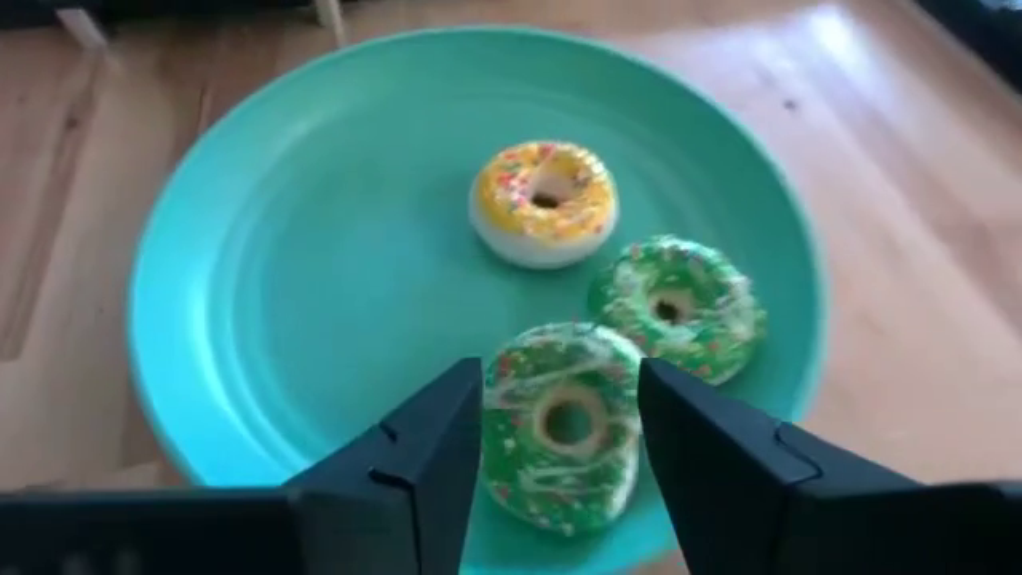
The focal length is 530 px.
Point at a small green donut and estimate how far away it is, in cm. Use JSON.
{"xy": [562, 419], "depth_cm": 12.6}
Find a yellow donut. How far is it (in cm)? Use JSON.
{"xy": [543, 202], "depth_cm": 17.1}
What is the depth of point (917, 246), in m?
0.191
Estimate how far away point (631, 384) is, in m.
0.121
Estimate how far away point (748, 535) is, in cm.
6.7
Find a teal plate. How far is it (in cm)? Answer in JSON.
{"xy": [304, 273], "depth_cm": 16.8}
